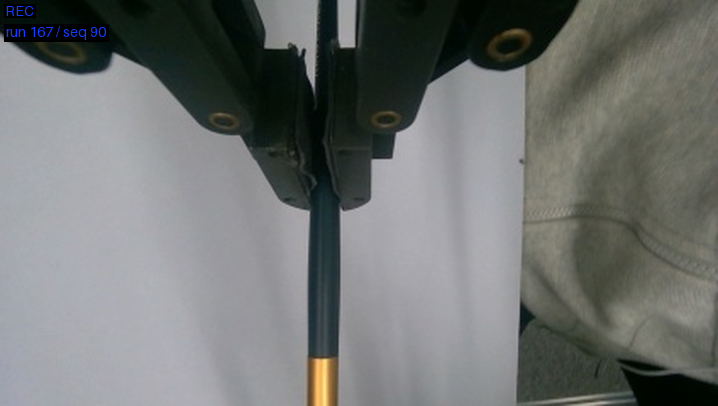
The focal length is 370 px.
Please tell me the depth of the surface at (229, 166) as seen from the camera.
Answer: 0.210 m
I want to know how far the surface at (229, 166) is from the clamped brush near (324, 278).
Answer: 0.146 m
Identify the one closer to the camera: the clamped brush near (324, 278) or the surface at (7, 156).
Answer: the clamped brush near (324, 278)
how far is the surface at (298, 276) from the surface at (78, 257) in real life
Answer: 0.137 m
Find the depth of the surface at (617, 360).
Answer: 0.335 m
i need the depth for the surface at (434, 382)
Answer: 0.266 m
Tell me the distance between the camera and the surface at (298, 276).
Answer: 0.235 m
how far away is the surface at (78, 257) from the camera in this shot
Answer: 0.227 m
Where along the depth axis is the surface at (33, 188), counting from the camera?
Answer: 0.211 m
